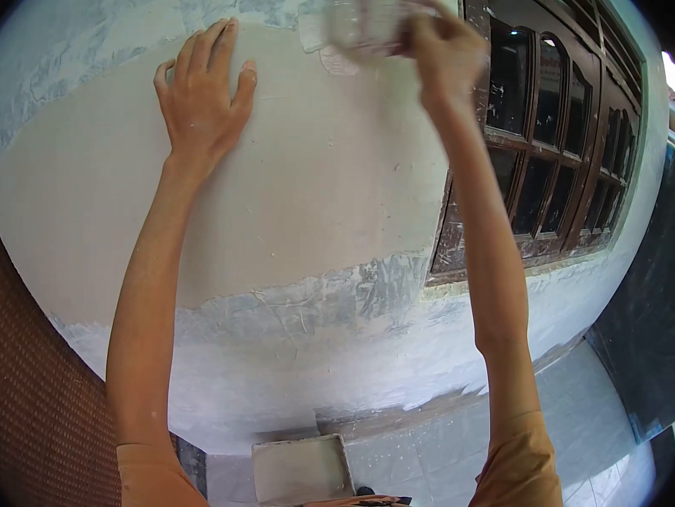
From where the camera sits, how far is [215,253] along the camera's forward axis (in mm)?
336

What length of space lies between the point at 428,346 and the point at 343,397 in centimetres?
32.0

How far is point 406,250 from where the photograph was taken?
40.2 centimetres

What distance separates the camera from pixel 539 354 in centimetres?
99.7

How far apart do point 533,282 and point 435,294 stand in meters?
0.34

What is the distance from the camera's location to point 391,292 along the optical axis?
1.462 ft

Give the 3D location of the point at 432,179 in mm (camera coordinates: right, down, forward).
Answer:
(135, -104, 338)

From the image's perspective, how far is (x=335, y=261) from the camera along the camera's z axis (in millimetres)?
388

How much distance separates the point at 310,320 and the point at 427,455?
1276mm

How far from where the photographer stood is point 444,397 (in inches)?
37.46

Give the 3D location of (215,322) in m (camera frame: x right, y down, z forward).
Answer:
(-0.220, 0.125, 0.419)

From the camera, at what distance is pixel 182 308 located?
38.4 cm

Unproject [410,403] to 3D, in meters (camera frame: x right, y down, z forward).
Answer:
(0.299, 0.592, 0.877)

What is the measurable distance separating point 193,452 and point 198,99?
175.5 cm

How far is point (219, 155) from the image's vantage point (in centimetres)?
22.2

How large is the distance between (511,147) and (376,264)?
0.33 meters

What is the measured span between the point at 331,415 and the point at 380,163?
839 millimetres

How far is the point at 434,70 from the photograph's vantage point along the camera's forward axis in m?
0.16
